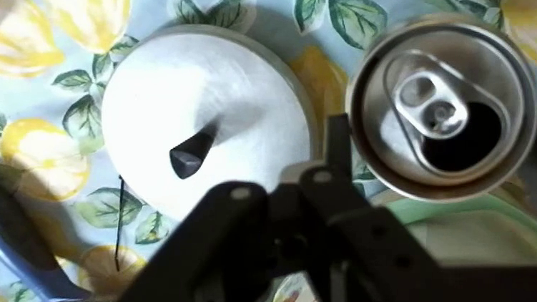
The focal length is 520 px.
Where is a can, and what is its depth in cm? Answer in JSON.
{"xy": [440, 92], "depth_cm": 15.2}
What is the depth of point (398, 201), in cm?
29.4
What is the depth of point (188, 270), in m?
0.091
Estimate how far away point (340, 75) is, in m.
0.353
